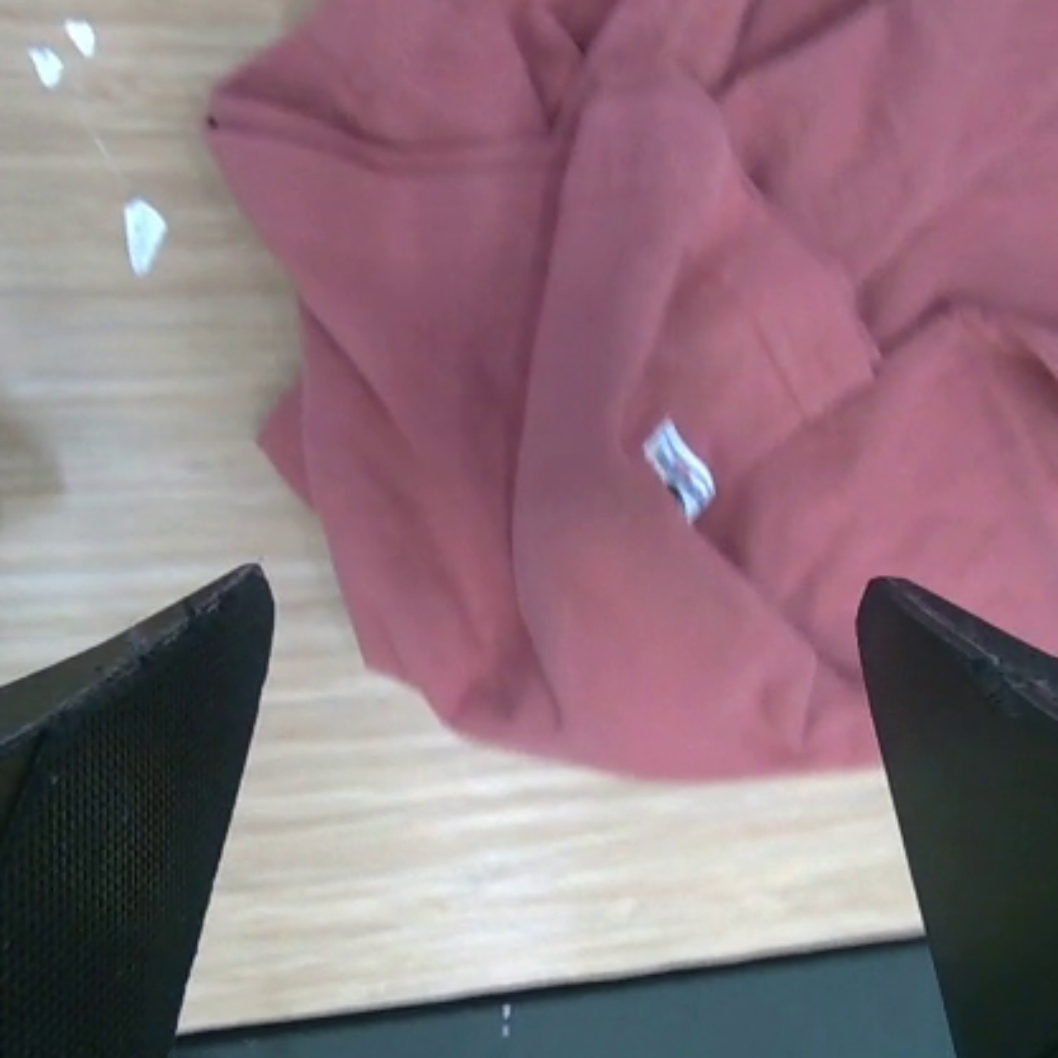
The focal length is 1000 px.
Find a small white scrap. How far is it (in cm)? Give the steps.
Position in the image: (145, 227)
Endpoints: (145, 201), (145, 275)
Size in pixels = 275 − 201 = 74 px
Actual size ≈ 1.7 cm
Distance from the camera = focal length × actual size / size in pixels = 1000 × 1.7 / 74 = 23.0 cm
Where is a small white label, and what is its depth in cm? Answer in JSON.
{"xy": [676, 463], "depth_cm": 26.0}
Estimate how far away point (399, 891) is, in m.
0.286
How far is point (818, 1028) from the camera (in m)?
0.321
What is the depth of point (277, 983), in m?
0.284
